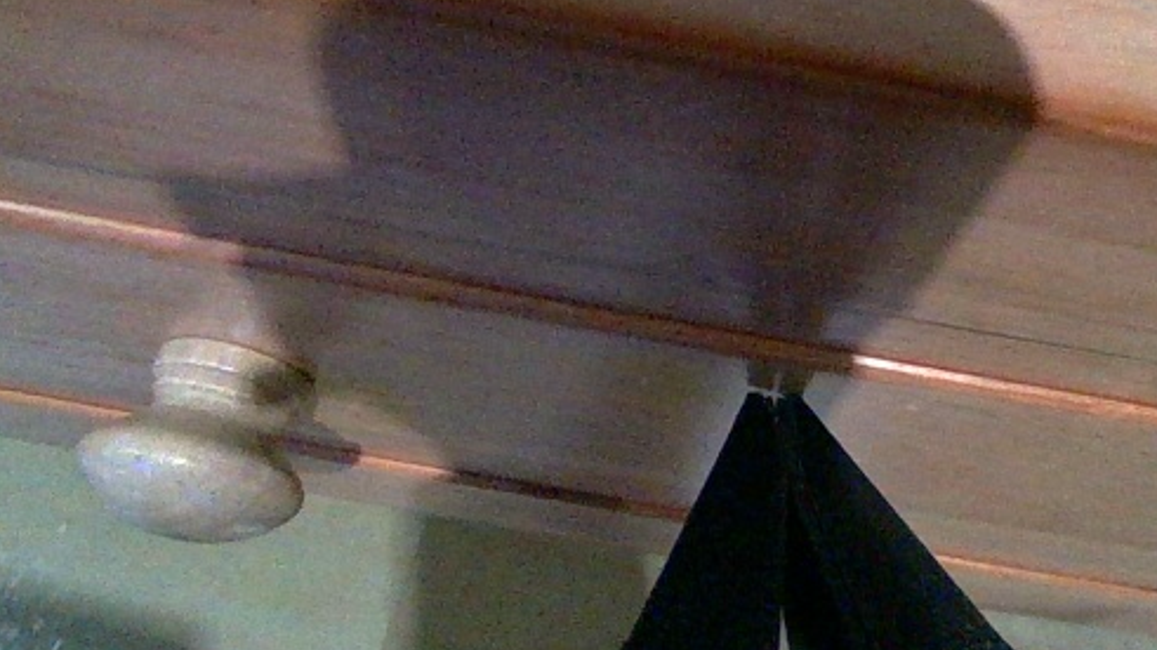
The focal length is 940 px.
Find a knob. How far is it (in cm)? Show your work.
Location: (196, 467)
Edges: (185, 537), (202, 340)
Span in the image = sqrt((202 - 185)^2 + (537 - 340)^2) = 198 px
Actual span ≈ 2.2 cm
Distance = focal length * actual span / span in the image = 940 * 2.2 / 198 = 10.4 cm
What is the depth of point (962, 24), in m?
0.060
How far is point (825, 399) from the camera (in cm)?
10.0
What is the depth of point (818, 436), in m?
0.086
